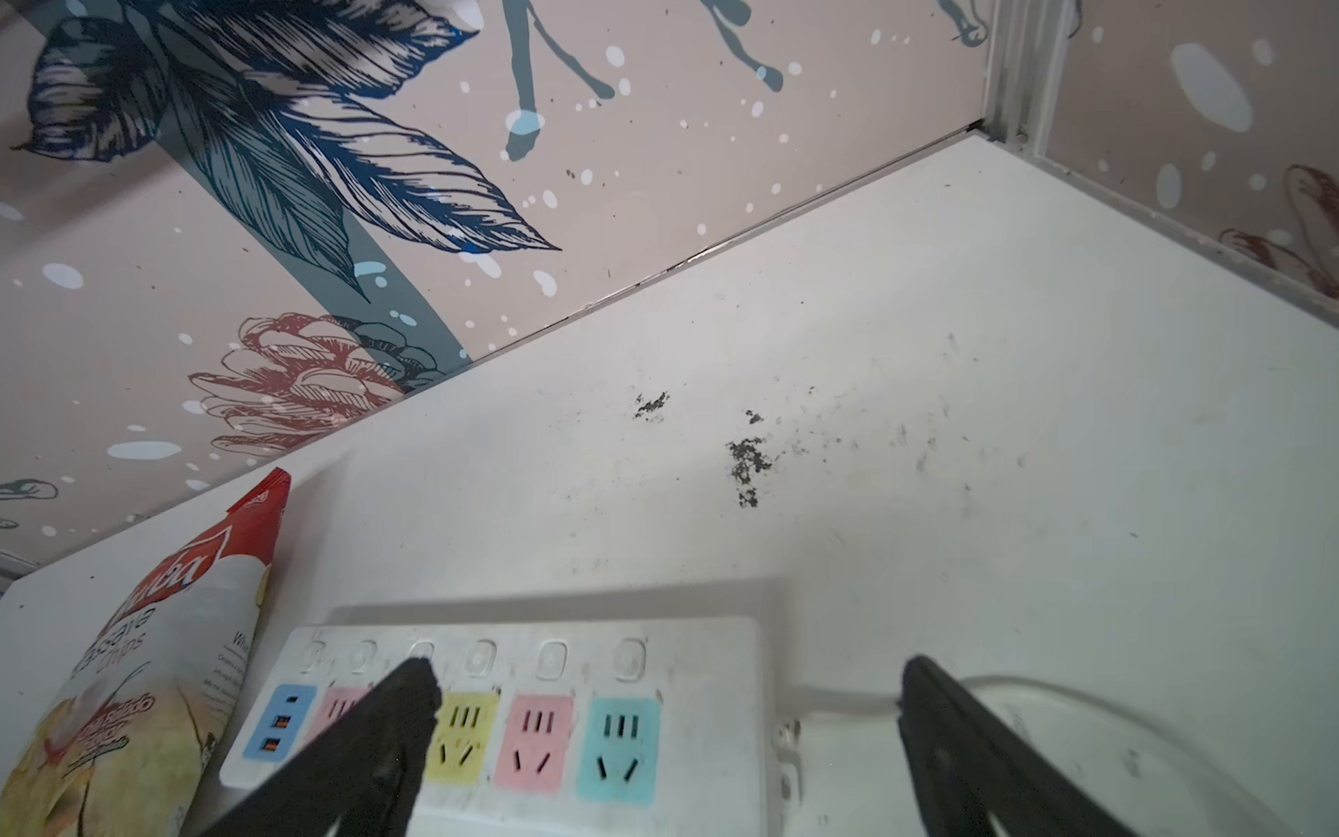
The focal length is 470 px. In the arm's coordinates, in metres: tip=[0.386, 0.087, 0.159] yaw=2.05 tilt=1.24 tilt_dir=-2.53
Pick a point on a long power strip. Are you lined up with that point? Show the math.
Long power strip: at (602, 725)
Spot straight below the gripper: (780, 770)
Offset right in the picture ~ -0.072 m
Offset up in the picture ~ 0.018 m
Picture right, in the arm's axes = (cos(yaw), sin(yaw)) = (cos(2.05), sin(2.05)) = (-0.461, 0.887)
Picture up, in the arm's axes = (-sin(yaw), cos(yaw)) = (-0.887, -0.461)
Move = offset right * picture right + offset up * picture up = -0.072 * (-0.461, 0.887) + 0.018 * (-0.887, -0.461) = (0.017, -0.072) m
Target = tip + move = (0.386, 0.087) + (0.017, -0.072) = (0.403, 0.015) m
Length of the move = sqrt(0.017**2 + (-0.072)**2) = 0.074 m
Lined up (within 0.02 m)? 0.074 >= 0.02, so no
